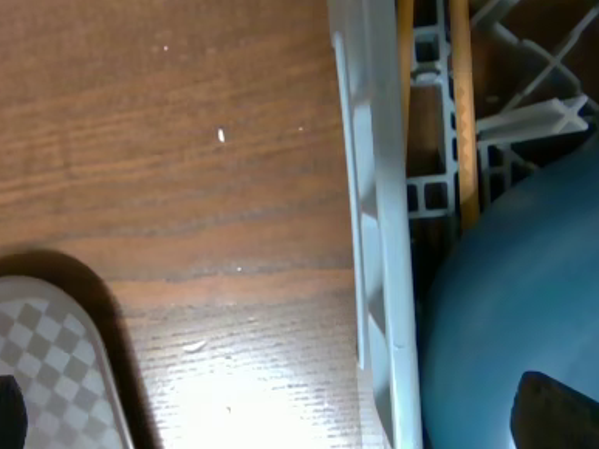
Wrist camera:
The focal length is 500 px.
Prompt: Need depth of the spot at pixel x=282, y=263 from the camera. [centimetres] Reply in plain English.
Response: The camera is separated from the spot at pixel x=282, y=263 by 26 cm.

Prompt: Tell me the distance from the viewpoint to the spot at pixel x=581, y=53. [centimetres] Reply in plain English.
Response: The spot at pixel x=581, y=53 is at a depth of 24 cm.

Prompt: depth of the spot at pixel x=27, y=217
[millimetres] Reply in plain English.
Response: From the lens, the spot at pixel x=27, y=217 is about 265 mm away.

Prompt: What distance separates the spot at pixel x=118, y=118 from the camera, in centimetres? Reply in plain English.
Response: The z-distance from the camera to the spot at pixel x=118, y=118 is 26 cm.

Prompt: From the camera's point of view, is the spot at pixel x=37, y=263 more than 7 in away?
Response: yes

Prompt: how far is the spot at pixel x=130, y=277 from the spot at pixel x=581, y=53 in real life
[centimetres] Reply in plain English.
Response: The spot at pixel x=130, y=277 lies at a distance from the spot at pixel x=581, y=53 of about 25 cm.

